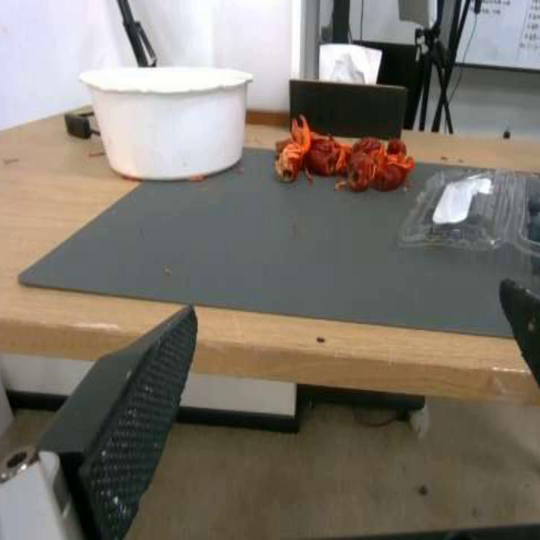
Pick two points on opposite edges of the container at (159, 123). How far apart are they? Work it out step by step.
True size ≈ 18.7 cm
Edges: (97, 123), (244, 123)
Apparent size = 244 - 97 = 147 px
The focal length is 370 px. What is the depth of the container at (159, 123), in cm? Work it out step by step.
Distance from the camera = focal length * true size / apparent size = 370 * 18.7 / 147 = 47.1 cm
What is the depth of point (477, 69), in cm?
261.7
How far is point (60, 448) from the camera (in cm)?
6.8
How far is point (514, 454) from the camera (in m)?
1.19
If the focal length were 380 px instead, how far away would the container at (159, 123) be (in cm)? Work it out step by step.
Distance from the camera = focal length * true size / apparent size = 380 * 18.7 / 147 = 48.3 cm
